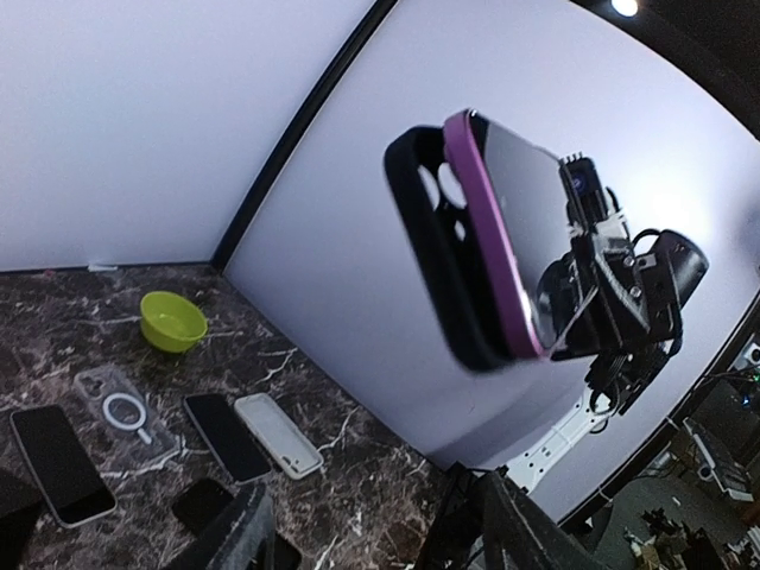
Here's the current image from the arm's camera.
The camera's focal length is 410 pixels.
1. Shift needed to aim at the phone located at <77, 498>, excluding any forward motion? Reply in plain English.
Translate 0.291 m left and 0.221 m down.
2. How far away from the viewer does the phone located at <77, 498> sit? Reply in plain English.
That's 0.291 m.
